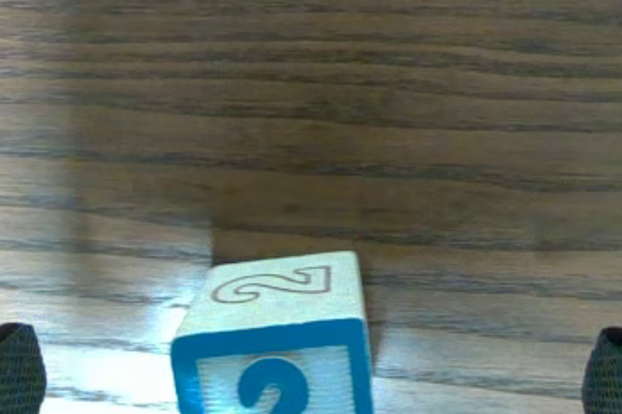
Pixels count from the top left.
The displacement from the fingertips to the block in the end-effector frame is 0.4 centimetres to the left, 1.0 centimetres up and 0.7 centimetres back.
